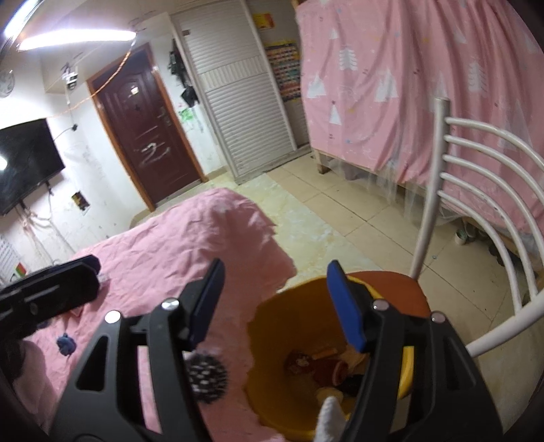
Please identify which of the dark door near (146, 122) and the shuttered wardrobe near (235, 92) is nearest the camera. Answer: the shuttered wardrobe
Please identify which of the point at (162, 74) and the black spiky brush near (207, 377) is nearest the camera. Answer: the black spiky brush near (207, 377)
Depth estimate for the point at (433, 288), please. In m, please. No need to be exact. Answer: about 0.74 m
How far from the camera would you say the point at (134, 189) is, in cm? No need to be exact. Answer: about 227 cm
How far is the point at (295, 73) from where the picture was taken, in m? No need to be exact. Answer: about 1.91 m
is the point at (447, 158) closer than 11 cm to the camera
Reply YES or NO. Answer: NO
